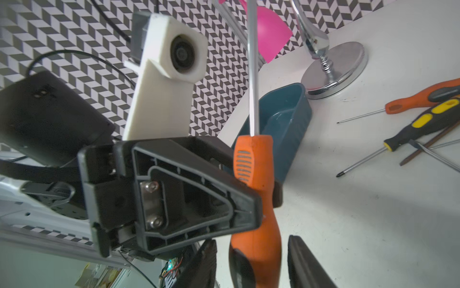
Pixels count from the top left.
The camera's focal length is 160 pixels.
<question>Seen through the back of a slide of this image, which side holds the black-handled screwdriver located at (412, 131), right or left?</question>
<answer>left</answer>
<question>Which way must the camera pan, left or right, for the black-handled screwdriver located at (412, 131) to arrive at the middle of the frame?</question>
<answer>right</answer>
